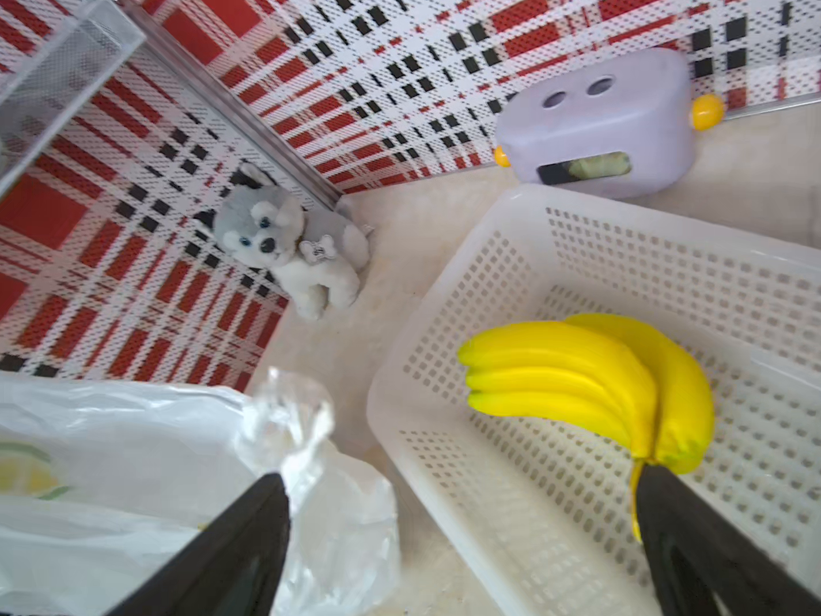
* **the banana at pixel (x=578, y=384) left/right of gripper:** Right
* **forward distance from the gripper tips along the approach axis to the banana at pixel (x=578, y=384):** 18.0 centimeters
